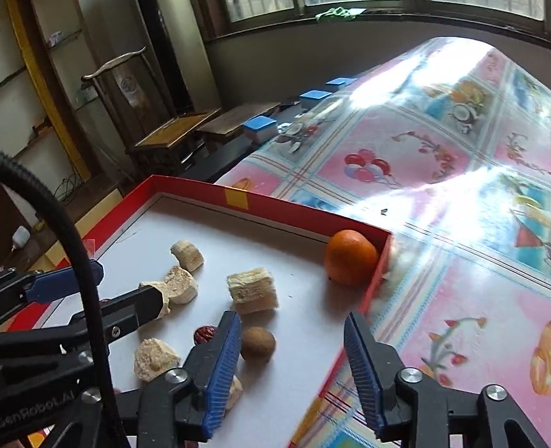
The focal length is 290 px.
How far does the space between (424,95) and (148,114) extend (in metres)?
1.609

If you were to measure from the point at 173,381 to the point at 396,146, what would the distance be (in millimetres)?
290

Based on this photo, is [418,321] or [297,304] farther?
[297,304]

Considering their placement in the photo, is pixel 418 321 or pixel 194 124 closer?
pixel 418 321

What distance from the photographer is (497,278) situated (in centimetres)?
16.2

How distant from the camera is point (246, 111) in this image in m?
1.394

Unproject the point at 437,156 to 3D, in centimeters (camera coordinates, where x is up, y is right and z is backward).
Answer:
(7.4, 16.8, -26.8)

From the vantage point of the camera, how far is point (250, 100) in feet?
5.892

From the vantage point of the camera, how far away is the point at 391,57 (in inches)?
43.12

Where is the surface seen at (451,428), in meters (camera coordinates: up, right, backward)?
(-0.056, 0.049, -0.055)

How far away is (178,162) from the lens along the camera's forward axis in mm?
1340

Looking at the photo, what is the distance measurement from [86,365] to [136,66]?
1779mm

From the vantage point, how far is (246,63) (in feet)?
5.338

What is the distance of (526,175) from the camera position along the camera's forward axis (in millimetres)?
230

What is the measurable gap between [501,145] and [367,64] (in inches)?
45.17

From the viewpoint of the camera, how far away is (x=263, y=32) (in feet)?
4.641

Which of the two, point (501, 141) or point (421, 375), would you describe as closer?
point (421, 375)

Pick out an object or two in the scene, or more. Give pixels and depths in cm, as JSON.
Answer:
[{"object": "patterned tablecloth", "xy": [452, 204], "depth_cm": 22.7}, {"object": "chunk", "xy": [253, 291], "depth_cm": 17.2}]
